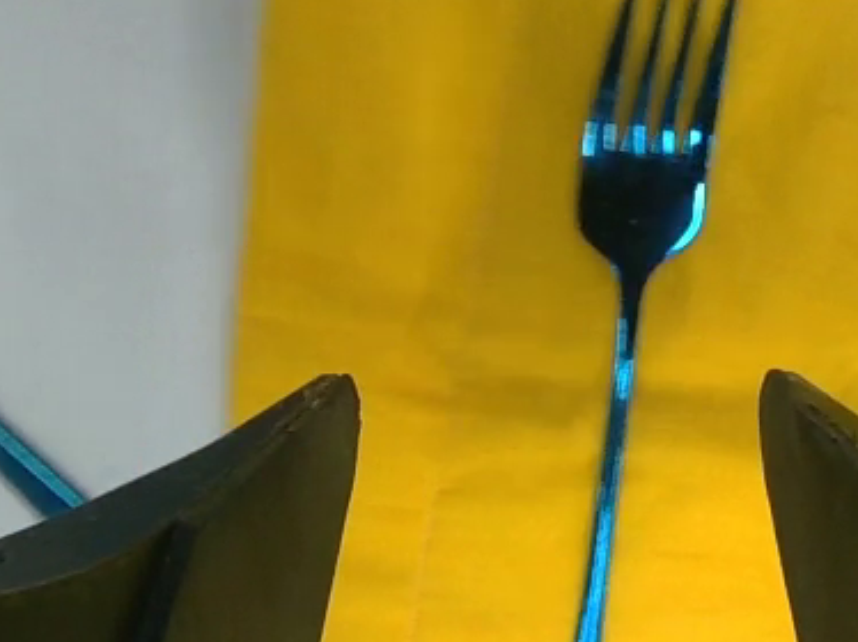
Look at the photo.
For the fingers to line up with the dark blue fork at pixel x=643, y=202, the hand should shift 1.6 cm to the right.
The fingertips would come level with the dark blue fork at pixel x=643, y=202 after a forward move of 3.7 cm.
